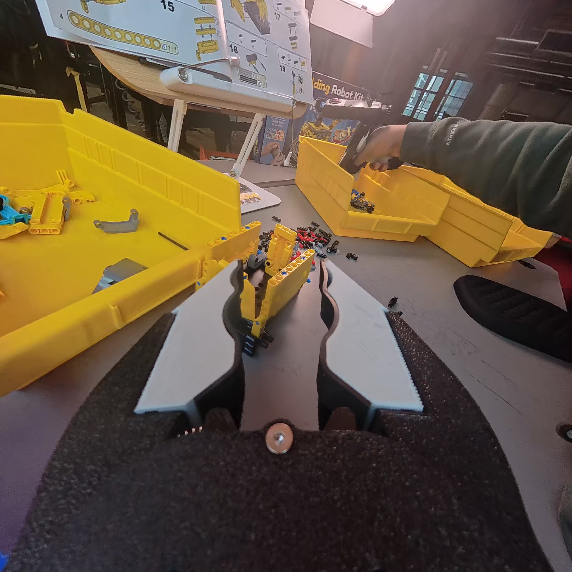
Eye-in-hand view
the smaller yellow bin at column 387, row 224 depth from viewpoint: 0.422 metres
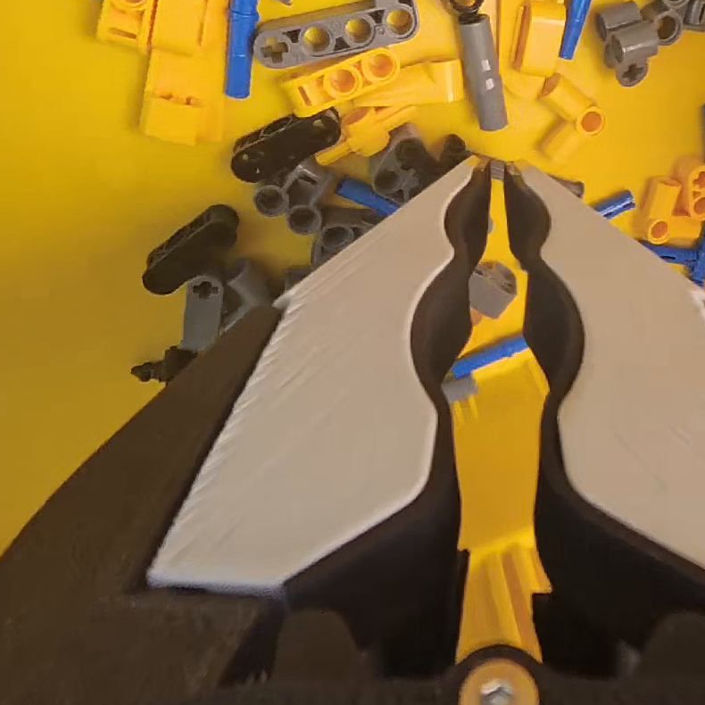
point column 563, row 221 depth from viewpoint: 0.107 metres
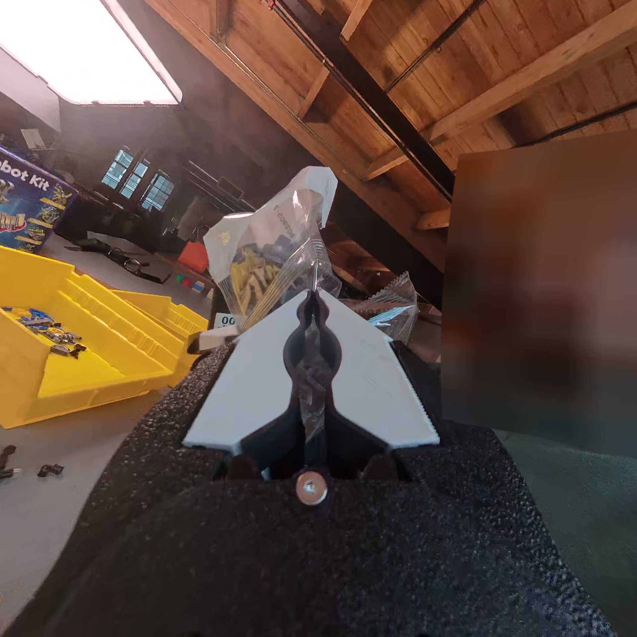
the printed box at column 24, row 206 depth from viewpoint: 0.502 metres
